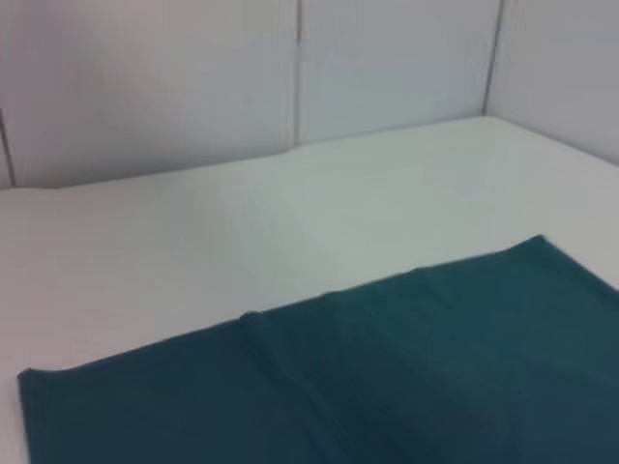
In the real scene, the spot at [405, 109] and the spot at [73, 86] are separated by 50.2 cm, point to point.
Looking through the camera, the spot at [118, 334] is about 49.6 cm away.
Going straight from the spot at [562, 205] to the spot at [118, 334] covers 54.6 cm.
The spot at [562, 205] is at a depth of 73.6 cm.
